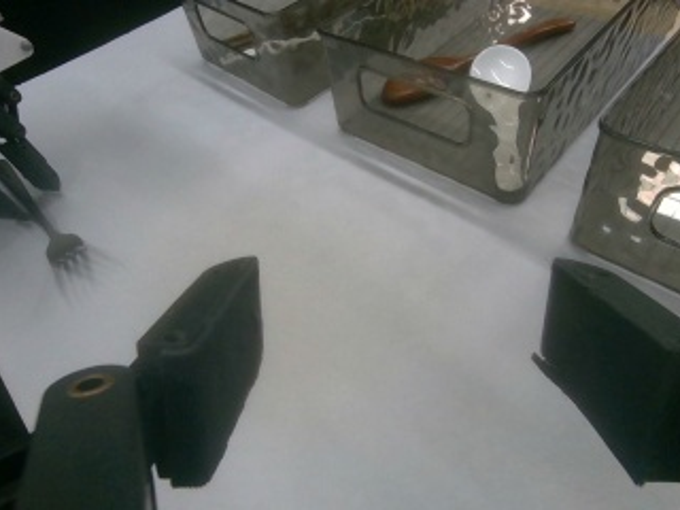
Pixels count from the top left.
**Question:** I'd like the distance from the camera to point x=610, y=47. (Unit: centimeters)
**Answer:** ~26.4 cm.

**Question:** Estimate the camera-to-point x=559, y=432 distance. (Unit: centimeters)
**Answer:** ~19.3 cm.

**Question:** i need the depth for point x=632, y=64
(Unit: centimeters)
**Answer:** ~32.4 cm.

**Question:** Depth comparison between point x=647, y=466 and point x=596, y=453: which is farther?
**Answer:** Point x=596, y=453.

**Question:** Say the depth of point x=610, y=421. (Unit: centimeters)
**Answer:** ~7.7 cm.

